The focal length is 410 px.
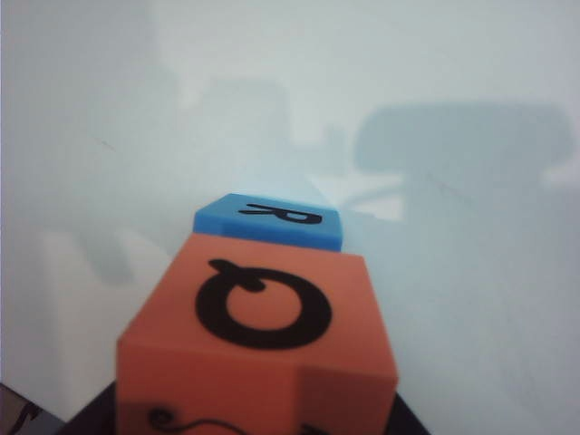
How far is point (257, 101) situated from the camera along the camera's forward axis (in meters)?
0.175

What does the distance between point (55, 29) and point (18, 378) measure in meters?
0.171

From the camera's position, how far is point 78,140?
185mm

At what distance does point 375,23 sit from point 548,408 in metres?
0.186

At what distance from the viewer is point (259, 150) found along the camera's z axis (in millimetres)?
179

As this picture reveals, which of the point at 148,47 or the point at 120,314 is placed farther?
the point at 120,314

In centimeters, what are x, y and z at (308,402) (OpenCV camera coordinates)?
(0.2, 3.4, 7.5)

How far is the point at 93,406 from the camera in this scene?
0.082m

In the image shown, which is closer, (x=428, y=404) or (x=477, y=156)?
(x=477, y=156)

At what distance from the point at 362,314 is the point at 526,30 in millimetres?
140

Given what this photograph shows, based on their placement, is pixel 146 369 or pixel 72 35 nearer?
pixel 146 369

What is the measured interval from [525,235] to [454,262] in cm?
3.1

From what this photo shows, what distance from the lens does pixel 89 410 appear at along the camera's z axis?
0.267 ft

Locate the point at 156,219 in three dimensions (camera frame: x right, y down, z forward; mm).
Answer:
(-64, 2, 189)

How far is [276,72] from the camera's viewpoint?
0.172 meters

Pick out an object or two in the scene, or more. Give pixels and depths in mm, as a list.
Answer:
- orange block (258, 335): 78 mm
- blue block (271, 223): 138 mm

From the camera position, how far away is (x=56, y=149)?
0.187 meters

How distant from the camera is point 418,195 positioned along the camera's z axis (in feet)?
0.578
